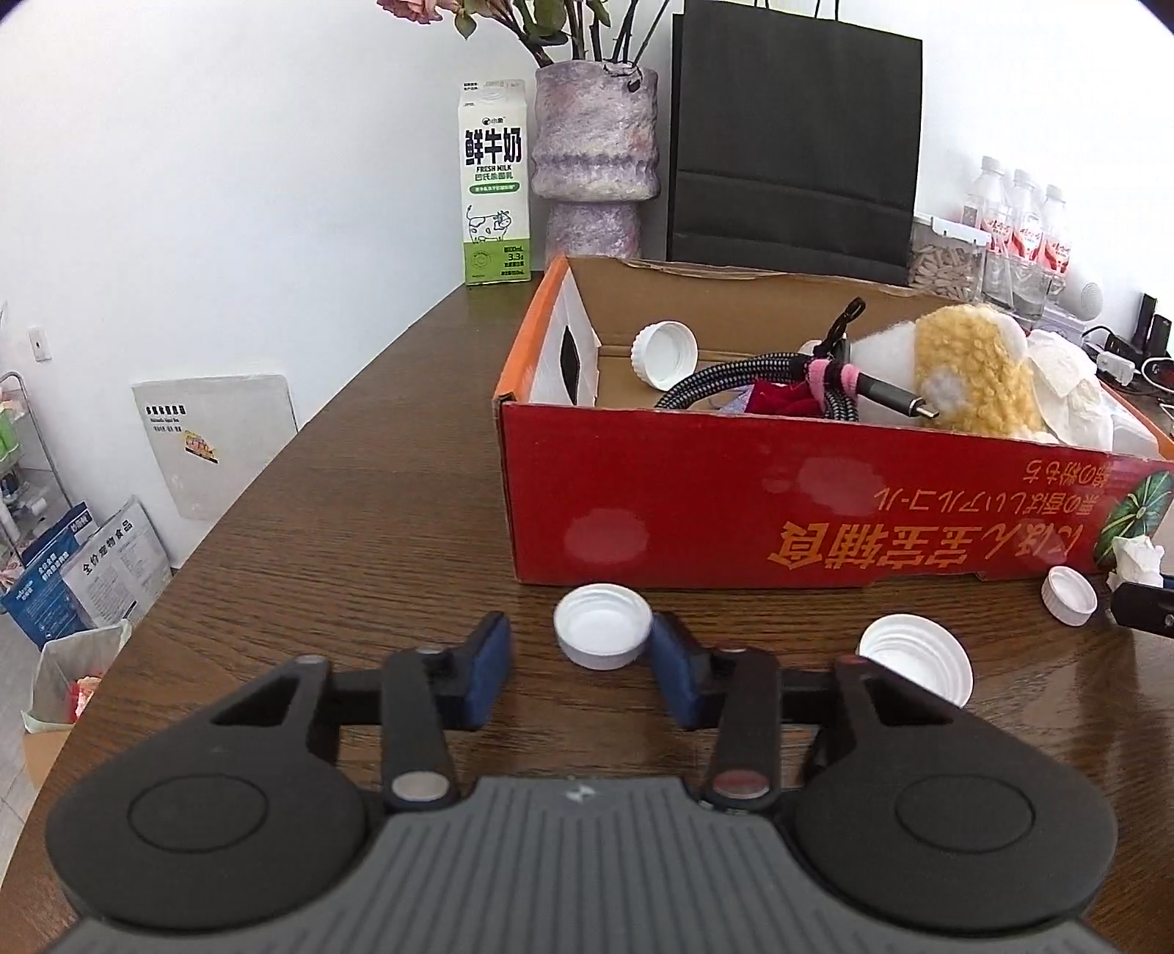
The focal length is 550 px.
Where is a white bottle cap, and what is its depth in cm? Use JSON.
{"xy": [602, 624], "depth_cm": 15.5}
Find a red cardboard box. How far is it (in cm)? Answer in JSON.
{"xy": [844, 507], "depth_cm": 16.2}
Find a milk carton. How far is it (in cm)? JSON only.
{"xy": [496, 184], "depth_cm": 50.7}
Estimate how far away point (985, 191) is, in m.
0.461
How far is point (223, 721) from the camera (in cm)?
6.8
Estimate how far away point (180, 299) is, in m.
0.706
